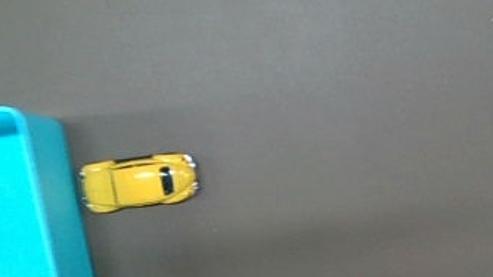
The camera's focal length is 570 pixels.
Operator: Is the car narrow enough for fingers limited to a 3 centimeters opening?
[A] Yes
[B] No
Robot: B
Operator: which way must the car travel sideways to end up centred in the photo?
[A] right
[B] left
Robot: A
